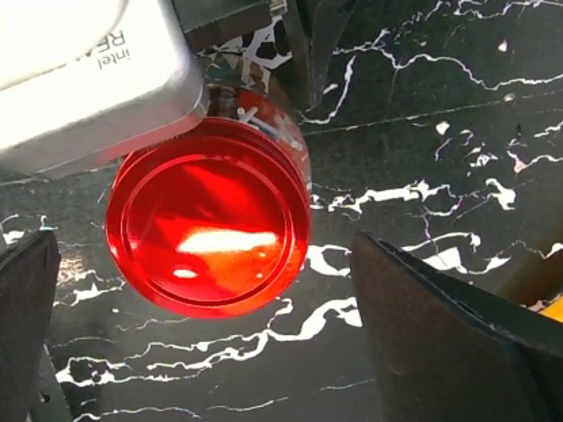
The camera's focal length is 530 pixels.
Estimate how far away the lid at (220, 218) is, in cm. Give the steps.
True span: about 6.1 cm
Edges: (119, 268), (300, 180)
Span in pixels = sqrt((300 - 119)^2 + (268 - 180)^2) = 201 px
Distance = focal length * true span / span in pixels = 530 * 6.1 / 201 = 16.1 cm
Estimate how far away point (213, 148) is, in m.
0.152
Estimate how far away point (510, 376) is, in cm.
7.0
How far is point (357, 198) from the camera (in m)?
0.298
